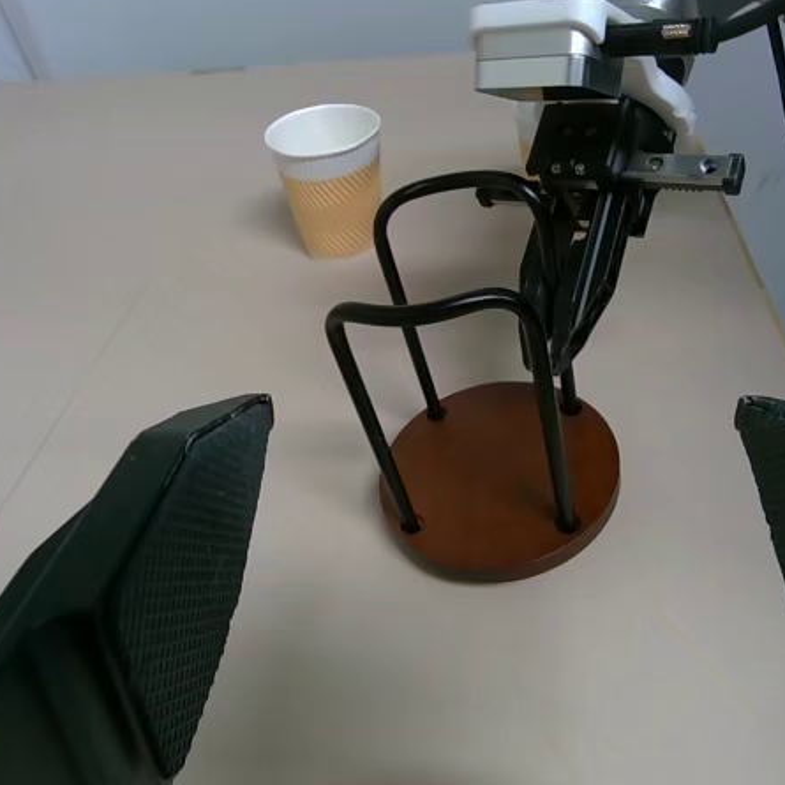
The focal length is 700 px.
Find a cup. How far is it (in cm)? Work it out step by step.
Location: (343, 198)
Edge pixels: (322, 106), (322, 258)
Apparent span = 258 - 106 = 152 px
True span: about 9.7 cm
Distance = focal length * true span / apparent span = 700 * 9.7 / 152 = 44.7 cm
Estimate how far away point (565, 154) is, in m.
0.270
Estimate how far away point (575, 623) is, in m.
0.262
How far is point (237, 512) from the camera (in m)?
0.087
